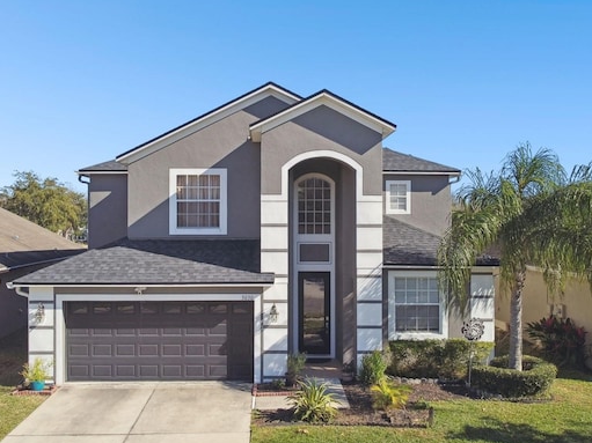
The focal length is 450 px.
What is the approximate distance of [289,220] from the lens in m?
13.2

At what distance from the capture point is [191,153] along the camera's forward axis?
46.0ft

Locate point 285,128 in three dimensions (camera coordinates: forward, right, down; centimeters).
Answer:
(1216, -29, -250)

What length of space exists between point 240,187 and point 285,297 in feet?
12.9

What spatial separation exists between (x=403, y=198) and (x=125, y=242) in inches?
375

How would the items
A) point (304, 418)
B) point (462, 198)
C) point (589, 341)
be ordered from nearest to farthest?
point (304, 418), point (462, 198), point (589, 341)

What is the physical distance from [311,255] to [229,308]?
3.13 m

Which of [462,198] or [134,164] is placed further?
[134,164]

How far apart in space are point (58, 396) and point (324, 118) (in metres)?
9.71

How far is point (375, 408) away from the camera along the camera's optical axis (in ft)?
33.0

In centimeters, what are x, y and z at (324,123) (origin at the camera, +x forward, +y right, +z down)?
(1222, 77, -266)

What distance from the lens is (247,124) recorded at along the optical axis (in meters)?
14.3

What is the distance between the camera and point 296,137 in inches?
479

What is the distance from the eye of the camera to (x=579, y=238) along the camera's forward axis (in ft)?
33.1

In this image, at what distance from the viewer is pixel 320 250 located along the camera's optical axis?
45.6 ft

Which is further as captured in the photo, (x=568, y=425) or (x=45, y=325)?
(x=45, y=325)

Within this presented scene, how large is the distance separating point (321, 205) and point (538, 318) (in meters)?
9.28

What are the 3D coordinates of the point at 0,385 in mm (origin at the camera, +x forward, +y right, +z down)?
(11605, -7737, 4302)

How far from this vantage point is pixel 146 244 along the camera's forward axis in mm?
13608

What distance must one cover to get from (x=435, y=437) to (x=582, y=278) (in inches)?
205

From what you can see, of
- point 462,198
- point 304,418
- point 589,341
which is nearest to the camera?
point 304,418

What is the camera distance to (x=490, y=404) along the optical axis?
10635 mm

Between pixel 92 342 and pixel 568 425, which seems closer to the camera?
pixel 568 425
